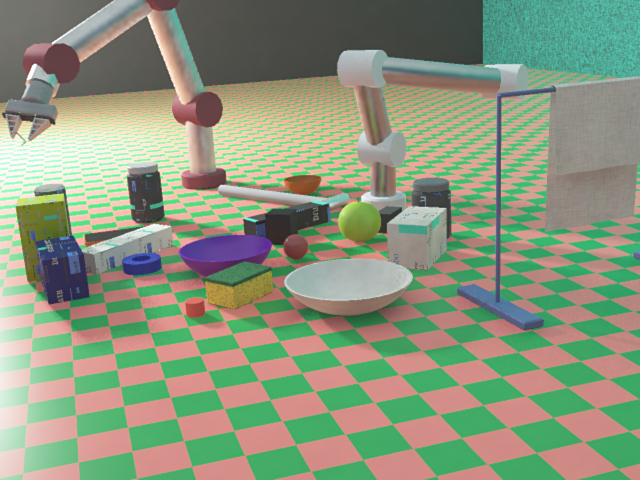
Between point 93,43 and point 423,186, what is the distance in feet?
2.714

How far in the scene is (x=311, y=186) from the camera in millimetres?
1834

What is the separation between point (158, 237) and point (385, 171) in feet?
1.537

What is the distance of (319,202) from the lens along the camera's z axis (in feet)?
5.292

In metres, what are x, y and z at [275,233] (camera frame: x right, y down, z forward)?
(-0.080, -0.012, 1.468)

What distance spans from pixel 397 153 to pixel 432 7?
3733mm

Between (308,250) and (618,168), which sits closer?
(618,168)

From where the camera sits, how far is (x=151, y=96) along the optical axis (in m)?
4.343

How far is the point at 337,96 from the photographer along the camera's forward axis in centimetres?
384.0

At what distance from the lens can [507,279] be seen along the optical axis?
4.021ft

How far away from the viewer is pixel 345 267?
1.228 metres

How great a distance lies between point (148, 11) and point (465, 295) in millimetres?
1064

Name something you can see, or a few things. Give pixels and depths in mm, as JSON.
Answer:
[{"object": "cylinder", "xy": [195, 307], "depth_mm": 1138}]

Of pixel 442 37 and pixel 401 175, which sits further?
pixel 442 37

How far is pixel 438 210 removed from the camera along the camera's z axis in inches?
53.24

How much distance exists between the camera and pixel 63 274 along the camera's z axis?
1.226 m

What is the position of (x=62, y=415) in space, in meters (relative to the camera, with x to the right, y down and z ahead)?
(-0.279, 0.190, 0.880)

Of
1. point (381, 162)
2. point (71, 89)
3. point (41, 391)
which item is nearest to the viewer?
point (41, 391)
